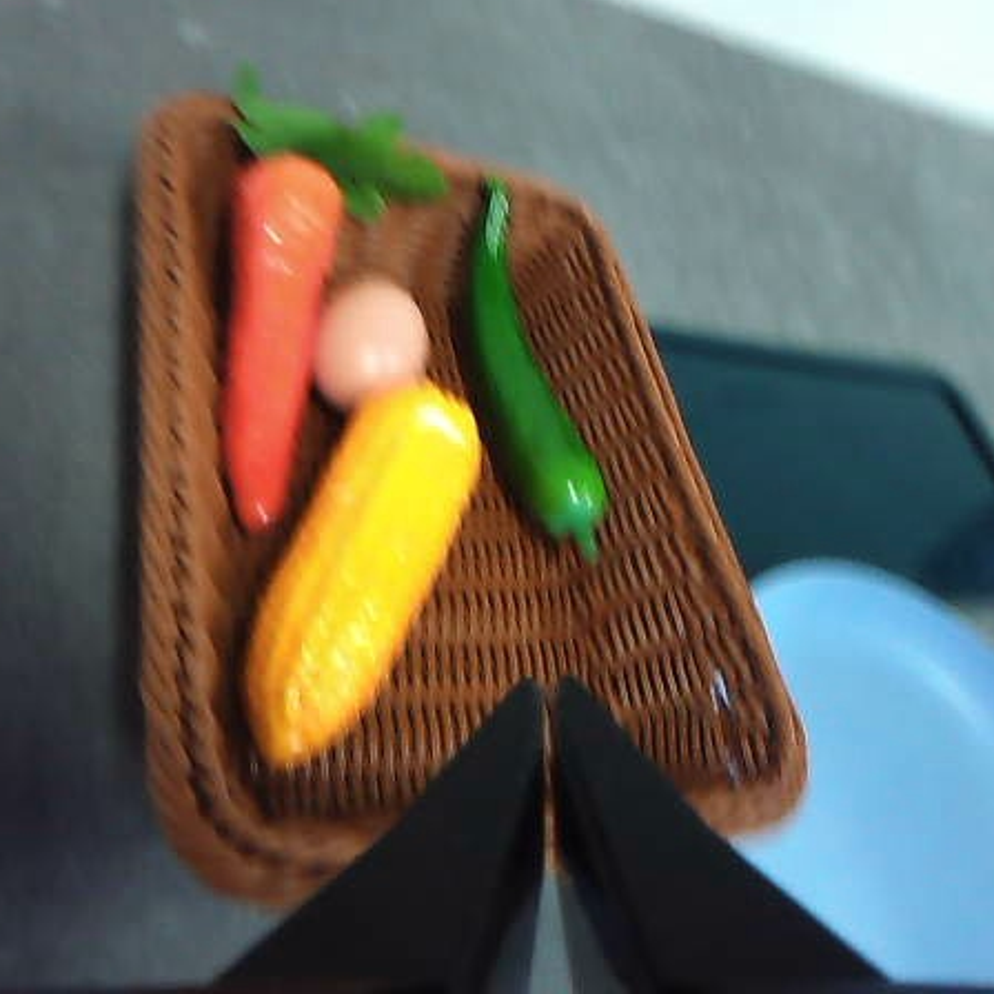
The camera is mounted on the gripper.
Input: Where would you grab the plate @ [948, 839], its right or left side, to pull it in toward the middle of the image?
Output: left
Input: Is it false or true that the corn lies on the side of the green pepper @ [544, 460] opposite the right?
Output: true
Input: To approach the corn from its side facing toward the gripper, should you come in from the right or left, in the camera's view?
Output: right
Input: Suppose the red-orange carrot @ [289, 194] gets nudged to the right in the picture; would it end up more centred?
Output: yes
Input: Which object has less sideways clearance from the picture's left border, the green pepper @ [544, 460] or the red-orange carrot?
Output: the red-orange carrot
